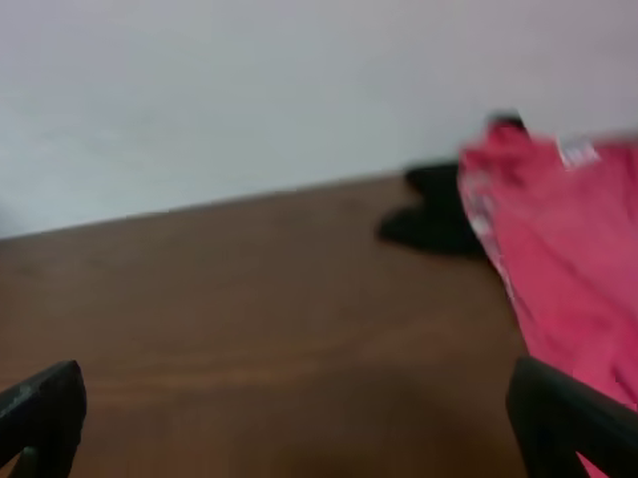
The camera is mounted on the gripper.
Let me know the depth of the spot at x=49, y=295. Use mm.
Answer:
About 462 mm
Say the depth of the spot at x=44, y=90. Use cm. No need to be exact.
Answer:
About 52 cm
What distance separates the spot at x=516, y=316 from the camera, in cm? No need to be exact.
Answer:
About 35 cm
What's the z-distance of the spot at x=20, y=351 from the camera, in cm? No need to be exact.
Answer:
About 38 cm
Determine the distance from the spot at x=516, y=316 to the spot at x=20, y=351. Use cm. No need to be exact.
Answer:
About 44 cm
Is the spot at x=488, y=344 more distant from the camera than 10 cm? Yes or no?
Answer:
Yes
